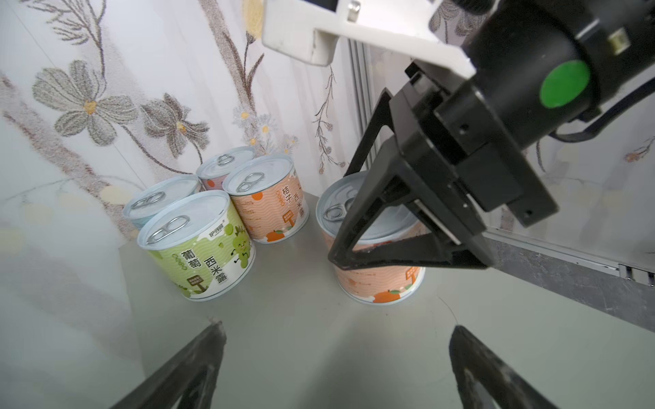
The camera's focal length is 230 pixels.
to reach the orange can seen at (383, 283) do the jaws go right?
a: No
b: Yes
b
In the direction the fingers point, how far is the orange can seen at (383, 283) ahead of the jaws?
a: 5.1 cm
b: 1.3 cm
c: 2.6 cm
a
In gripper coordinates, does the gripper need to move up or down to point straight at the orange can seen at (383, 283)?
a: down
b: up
a
